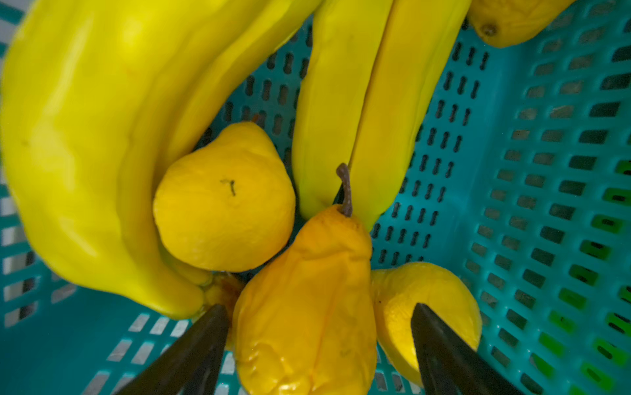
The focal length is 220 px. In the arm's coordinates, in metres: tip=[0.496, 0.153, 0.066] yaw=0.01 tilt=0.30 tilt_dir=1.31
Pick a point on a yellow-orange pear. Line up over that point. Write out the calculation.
Yellow-orange pear: at (307, 300)
Where the gripper would land: (316, 316)
Offset right in the picture: about -0.004 m
Offset up in the picture: about 0.013 m
Picture right, in the arm's axes = (cos(yaw), sin(yaw)) = (cos(0.01), sin(0.01)) = (1.000, 0.010)
Picture up, in the arm's axes = (-sin(yaw), cos(yaw)) = (-0.010, 1.000)
Move = offset right * picture right + offset up * picture up = -0.004 * (1.000, 0.010) + 0.013 * (-0.010, 1.000) = (-0.004, 0.013) m
Target = tip + move = (0.496, 0.153) + (-0.004, 0.013) = (0.492, 0.166) m
Length of the move = sqrt((-0.004)^2 + 0.013^2) = 0.014 m
Lined up before moving (within 0.02 m)? 0.014 < 0.02, so yes
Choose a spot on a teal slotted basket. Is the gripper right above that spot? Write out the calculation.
Teal slotted basket: at (512, 171)
Where the gripper would land: (316, 316)
Offset right in the picture: about 0.113 m
Offset up in the picture: about 0.054 m
Picture right, in the arm's axes = (cos(yaw), sin(yaw)) = (cos(0.01), sin(0.01)) = (1.000, 0.010)
Picture up, in the arm's axes = (-sin(yaw), cos(yaw)) = (-0.010, 1.000)
Move = offset right * picture right + offset up * picture up = 0.113 * (1.000, 0.010) + 0.054 * (-0.010, 1.000) = (0.112, 0.055) m
Target = tip + move = (0.496, 0.153) + (0.112, 0.055) = (0.608, 0.208) m
Length of the move = sqrt(0.112^2 + 0.055^2) = 0.125 m
Lined up (within 0.02 m)? 0.125 >= 0.02, so no
